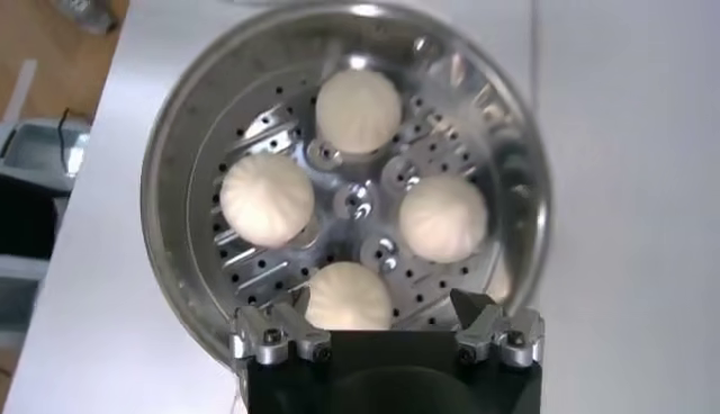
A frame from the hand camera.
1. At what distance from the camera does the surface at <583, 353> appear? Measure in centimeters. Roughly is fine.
~45 cm
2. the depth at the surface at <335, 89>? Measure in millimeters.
~320 mm
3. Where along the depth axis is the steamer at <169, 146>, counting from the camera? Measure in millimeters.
~270 mm
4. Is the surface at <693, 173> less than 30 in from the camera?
yes
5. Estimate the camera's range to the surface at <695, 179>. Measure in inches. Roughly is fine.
~20 in
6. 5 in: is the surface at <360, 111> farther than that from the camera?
yes
